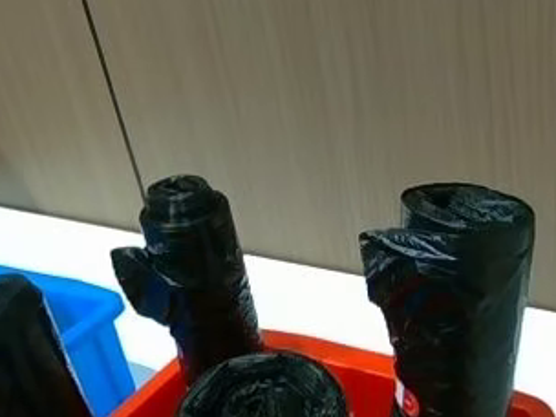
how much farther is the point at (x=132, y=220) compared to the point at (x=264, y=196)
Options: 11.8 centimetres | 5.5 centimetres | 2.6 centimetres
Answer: 11.8 centimetres
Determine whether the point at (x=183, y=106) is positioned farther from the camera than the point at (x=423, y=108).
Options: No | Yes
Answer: Yes
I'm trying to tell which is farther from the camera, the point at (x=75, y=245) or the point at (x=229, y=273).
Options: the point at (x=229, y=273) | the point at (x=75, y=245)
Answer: the point at (x=75, y=245)
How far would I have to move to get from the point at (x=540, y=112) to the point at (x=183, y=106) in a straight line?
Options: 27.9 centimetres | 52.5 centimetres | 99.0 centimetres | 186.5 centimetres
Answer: 27.9 centimetres
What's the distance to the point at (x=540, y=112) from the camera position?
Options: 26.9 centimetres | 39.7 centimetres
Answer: 39.7 centimetres
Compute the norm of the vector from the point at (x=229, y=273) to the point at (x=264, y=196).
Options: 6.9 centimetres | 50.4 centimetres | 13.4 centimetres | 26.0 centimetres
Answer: 26.0 centimetres
